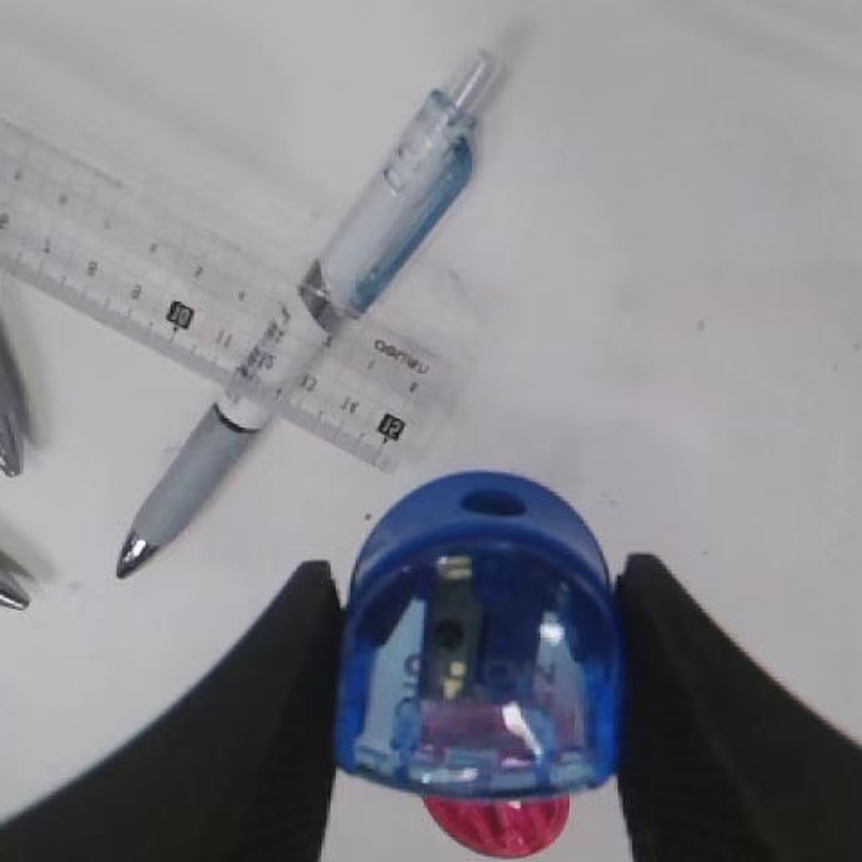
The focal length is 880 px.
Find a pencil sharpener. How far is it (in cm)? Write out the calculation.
Position in the image: (480, 683)
Edges: (472, 798), (496, 474)
Size in the image = sqrt((496 - 472)^2 + (798 - 474)^2) = 325 px
True size ≈ 4.1 cm
Depth = focal length * true size / size in the image = 880 * 4.1 / 325 = 11.1 cm
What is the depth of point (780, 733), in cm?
7.6
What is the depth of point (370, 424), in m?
0.191
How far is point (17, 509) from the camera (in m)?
0.223
